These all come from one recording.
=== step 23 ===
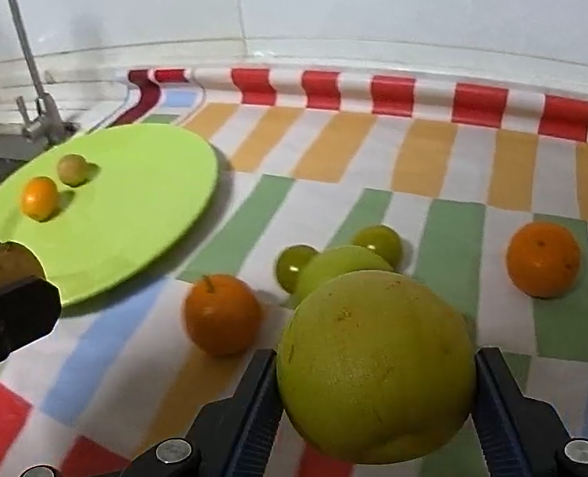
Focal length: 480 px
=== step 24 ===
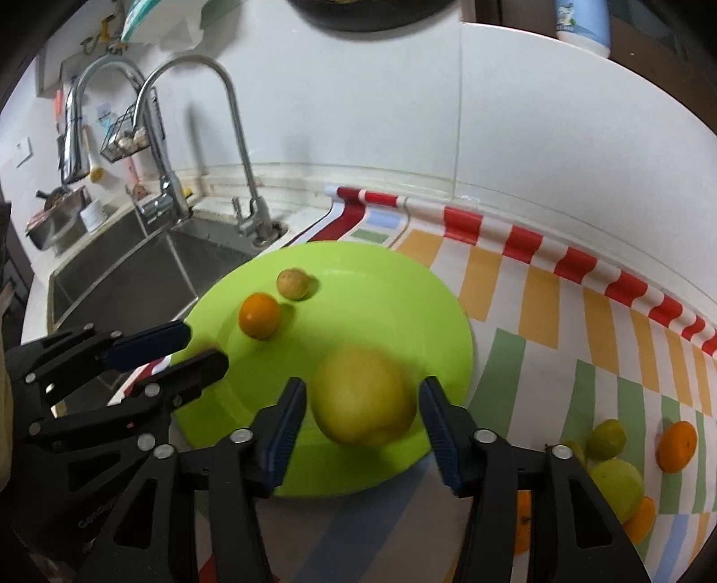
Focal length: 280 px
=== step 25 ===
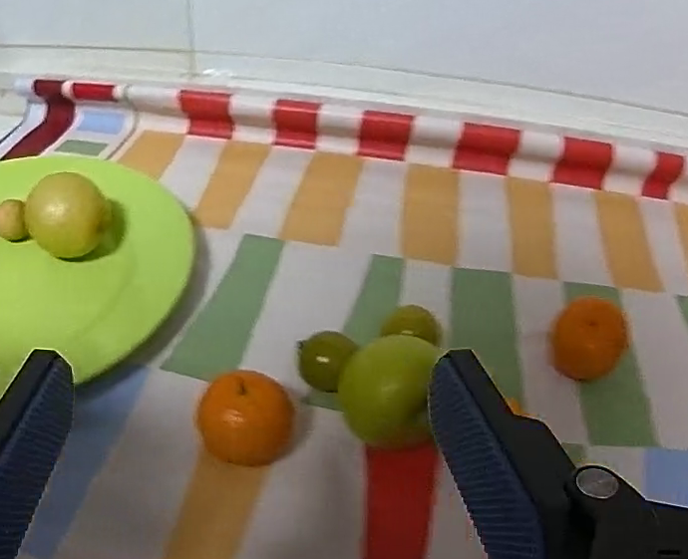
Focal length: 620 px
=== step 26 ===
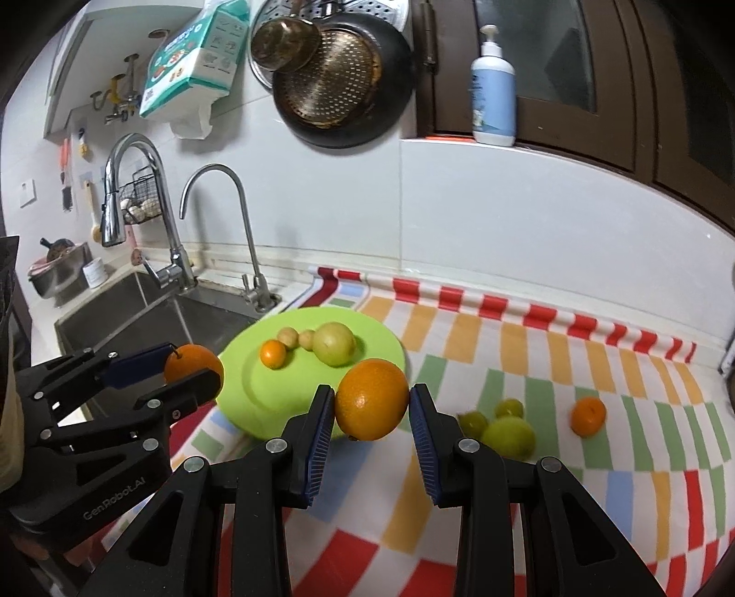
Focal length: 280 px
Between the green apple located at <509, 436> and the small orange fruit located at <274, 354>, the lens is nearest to the green apple.
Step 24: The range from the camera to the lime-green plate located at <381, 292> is 227 mm.
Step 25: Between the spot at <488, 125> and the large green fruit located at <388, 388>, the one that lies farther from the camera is the spot at <488, 125>.
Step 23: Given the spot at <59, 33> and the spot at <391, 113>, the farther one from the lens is the spot at <59, 33>.
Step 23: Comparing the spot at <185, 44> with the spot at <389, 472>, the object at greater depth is the spot at <185, 44>.
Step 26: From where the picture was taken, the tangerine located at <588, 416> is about 206 mm away.
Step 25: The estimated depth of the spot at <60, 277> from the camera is 324 mm.
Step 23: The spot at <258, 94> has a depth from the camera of 454 mm.
